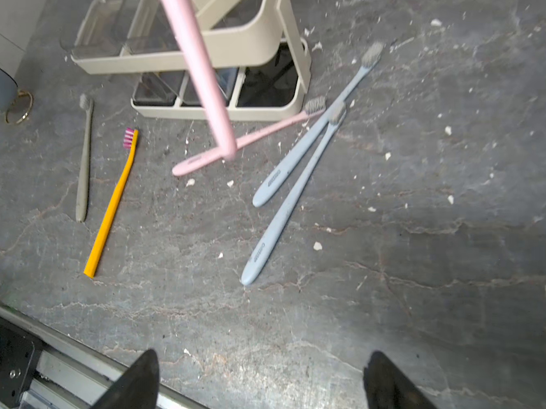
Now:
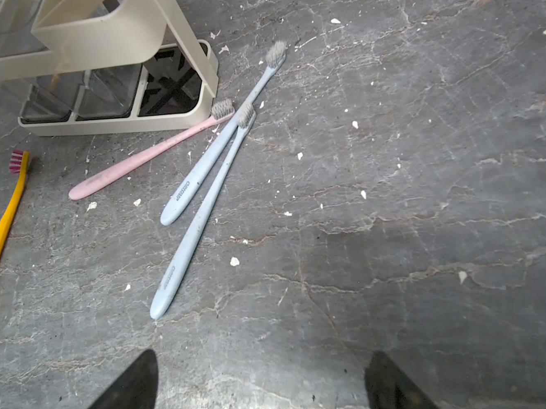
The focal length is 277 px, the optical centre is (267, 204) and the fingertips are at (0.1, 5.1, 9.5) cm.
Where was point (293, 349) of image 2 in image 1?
[369, 330]
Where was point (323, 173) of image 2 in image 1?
[410, 174]
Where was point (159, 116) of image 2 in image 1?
[255, 108]
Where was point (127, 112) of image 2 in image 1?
[226, 102]
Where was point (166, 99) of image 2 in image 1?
[260, 92]
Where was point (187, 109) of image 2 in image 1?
[279, 103]
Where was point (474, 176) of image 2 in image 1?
out of view
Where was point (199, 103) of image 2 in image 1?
[294, 99]
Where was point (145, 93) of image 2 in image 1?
[242, 85]
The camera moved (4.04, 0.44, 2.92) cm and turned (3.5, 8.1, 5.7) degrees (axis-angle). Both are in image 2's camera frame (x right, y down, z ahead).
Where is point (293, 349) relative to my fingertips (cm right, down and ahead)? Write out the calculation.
In image 1: (369, 330)
Lens distortion: small
Without the rotation = (369, 330) rotated by (-3.5, -8.1, -5.7) degrees = (341, 336)
Disparity in x = 341 - 293 = 48 px
Pixels from centre = 341 - 267 = 74 px
Depth = (focal length * move right - pixels from centre * move ahead) / disparity = (277 * 4.04 - 74 * 2.92) / 48 = (1119.08 - 216.08) / 48 = 903 / 48 = 18.8 cm
Right of the camera: about 1.8 cm
Down from the camera: about 9.2 cm
From the fingertips = (right, down, depth) - fingertips = (1.8, 9.2, 18.8) - (0.1, 5.1, 9.5) = (1.7, 4.1, 9.3) cm
Would closing now pinch that exact spot? no
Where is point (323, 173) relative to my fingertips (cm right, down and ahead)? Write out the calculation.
In image 1: (410, 174)
Lens distortion: small
Without the rotation = (410, 174) rotated by (-3.5, -8.1, -5.7) degrees = (360, 181)
Disparity in x = 360 - 323 = 37 px
Pixels from centre = 360 - 267 = 93 px
Depth = (focal length * move right - pixels from centre * move ahead) / disparity = (277 * 4.04 - 93 * 2.92) / 37 = (1119.08 - 271.56) / 37 = 847.52 / 37 = 22.9 cm
Right of the camera: about 4.6 cm
Down from the camera: about -2.4 cm
From the fingertips = (right, down, depth) - fingertips = (4.6, -2.4, 22.9) - (0.1, 5.1, 9.5) = (4.5, -7.5, 13.4) cm
Would closing now pinch that exact spot? no
